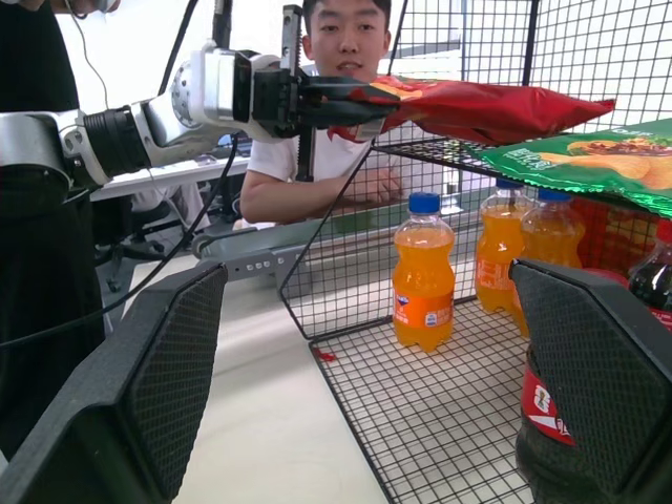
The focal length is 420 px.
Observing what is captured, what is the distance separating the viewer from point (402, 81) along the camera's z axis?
323mm

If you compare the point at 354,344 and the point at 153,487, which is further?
the point at 354,344

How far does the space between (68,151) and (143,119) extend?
0.207 ft

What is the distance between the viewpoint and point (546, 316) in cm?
8.7

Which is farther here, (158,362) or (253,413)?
(253,413)

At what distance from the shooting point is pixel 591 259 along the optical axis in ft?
1.258

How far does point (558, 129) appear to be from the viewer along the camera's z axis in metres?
0.293

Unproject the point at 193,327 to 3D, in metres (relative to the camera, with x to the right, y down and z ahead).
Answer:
(-0.025, 0.014, 0.075)

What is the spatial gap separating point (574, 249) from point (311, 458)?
0.297 meters

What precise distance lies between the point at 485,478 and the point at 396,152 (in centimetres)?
26.6

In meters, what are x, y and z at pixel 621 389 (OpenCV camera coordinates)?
(0.046, 0.022, 0.065)

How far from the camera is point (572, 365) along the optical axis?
77 mm

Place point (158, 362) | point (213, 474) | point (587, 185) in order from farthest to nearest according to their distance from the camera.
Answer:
point (213, 474) > point (587, 185) > point (158, 362)

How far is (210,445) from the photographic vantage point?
1.095 feet

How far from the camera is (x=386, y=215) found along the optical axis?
62.9 cm

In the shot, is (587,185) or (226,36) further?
(226,36)

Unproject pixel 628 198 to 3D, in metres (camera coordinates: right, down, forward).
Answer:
(0.112, -0.018, 0.155)

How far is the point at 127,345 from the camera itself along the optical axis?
60 mm

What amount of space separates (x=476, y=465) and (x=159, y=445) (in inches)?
11.81

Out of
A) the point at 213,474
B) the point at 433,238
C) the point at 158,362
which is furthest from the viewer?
the point at 433,238

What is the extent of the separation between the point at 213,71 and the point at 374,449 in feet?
1.006

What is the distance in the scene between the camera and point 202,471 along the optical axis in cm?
31.0

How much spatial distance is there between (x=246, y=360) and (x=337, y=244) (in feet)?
0.645
